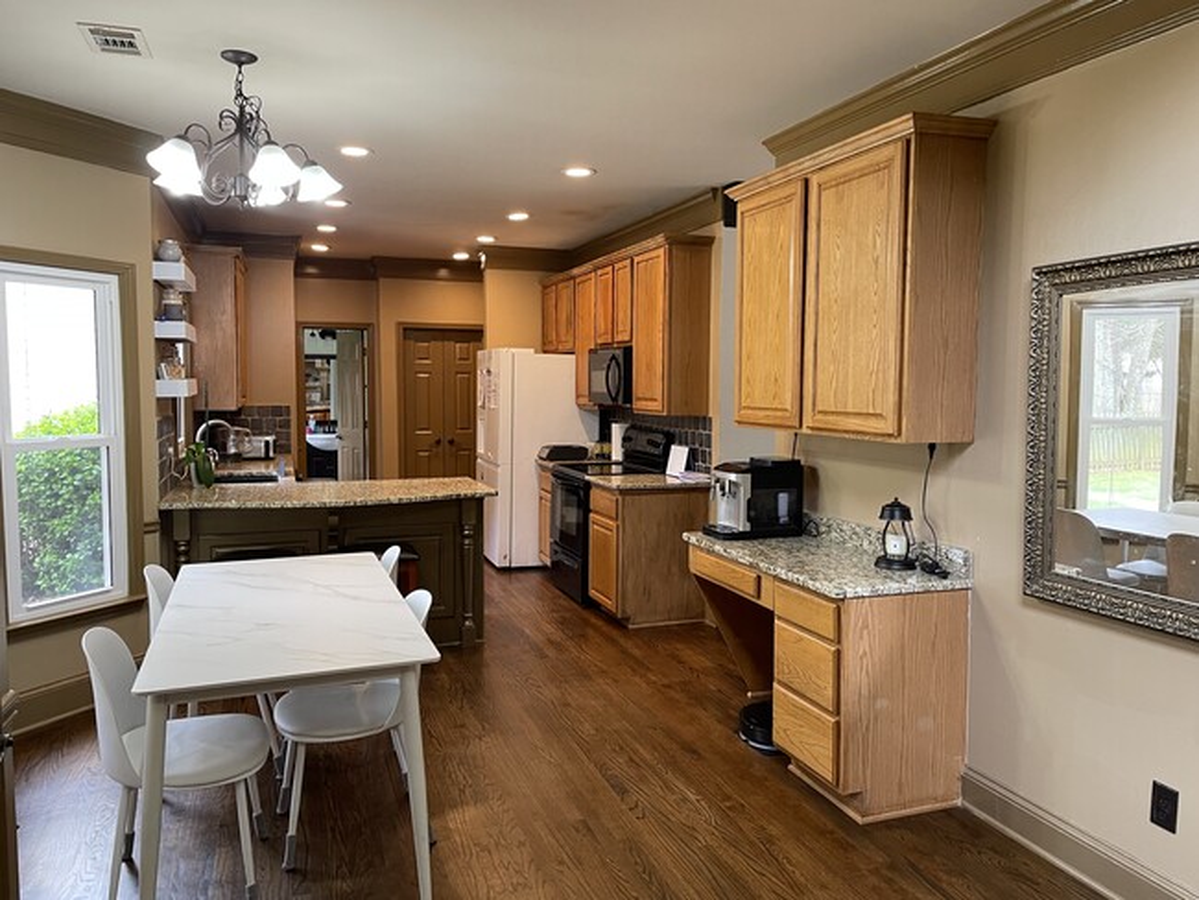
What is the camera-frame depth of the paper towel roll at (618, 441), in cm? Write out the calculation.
Edge pixels: (620, 422), (618, 461)
Real span across the line of sight ≈ 29.9 cm
Span in the image = sqrt((620 - 618)^2 + (461 - 422)^2) = 39 px
Focal length ≈ 870 px
Depth = focal length * real span / span in the image = 870 * 29.9 / 39 = 667.0 cm
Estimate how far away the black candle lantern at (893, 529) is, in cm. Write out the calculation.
Edge pixels: (897, 497), (892, 570)
Real span across the line of sight ≈ 26.4 cm
Span in the image = sqrt((897 - 892)^2 + (570 - 497)^2) = 73 px
Depth = focal length * real span / span in the image = 870 * 26.4 / 73 = 314.6 cm
